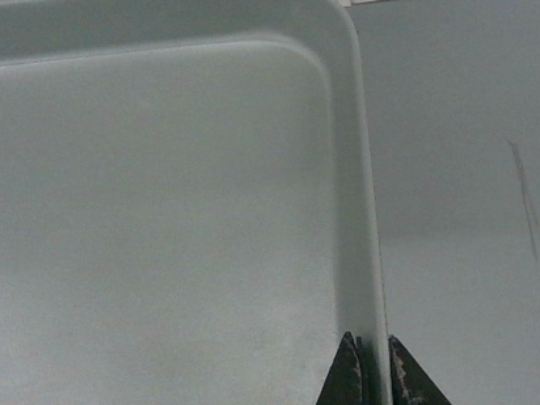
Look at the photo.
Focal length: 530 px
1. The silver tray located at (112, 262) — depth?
12.6 centimeters
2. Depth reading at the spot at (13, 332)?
11.8 centimeters
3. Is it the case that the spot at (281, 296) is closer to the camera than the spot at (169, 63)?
yes
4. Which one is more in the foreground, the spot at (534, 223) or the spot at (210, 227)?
the spot at (210, 227)
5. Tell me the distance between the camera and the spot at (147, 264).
12.5 centimeters
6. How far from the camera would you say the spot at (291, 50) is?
13.8 centimeters
